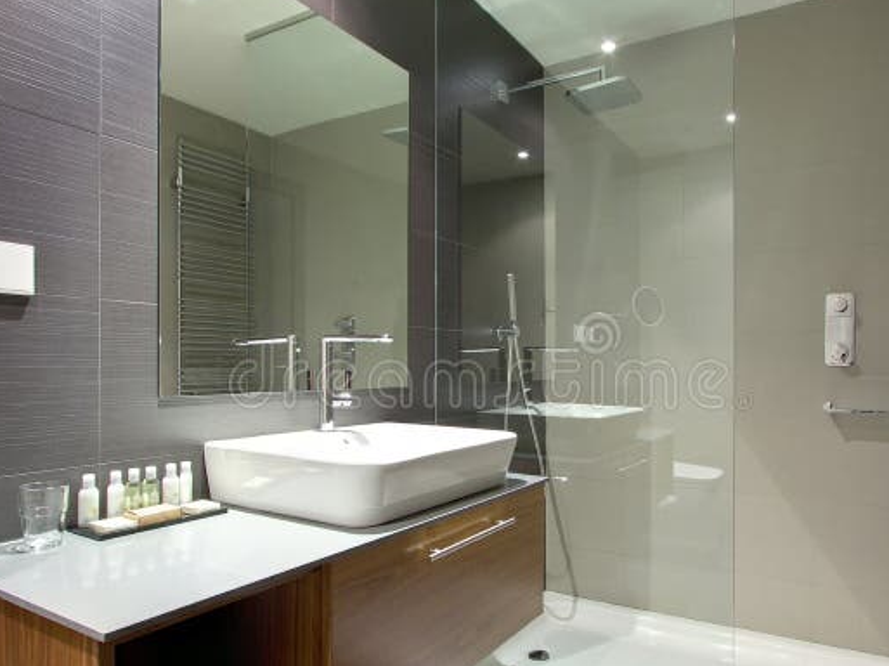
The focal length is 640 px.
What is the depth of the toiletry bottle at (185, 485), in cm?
141.5
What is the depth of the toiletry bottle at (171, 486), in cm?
139.4
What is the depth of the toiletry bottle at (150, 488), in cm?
136.4
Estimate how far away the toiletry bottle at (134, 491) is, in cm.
133.3
